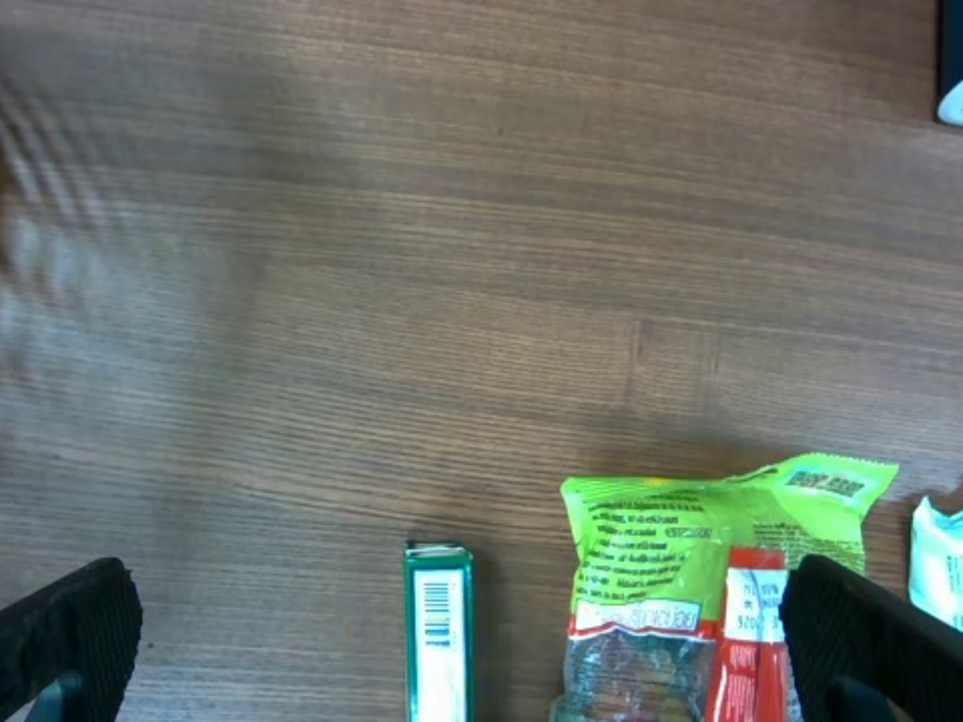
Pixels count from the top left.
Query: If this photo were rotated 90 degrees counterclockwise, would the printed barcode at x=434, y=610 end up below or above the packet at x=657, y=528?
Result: Below
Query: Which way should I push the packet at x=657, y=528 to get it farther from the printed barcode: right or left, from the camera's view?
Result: Right
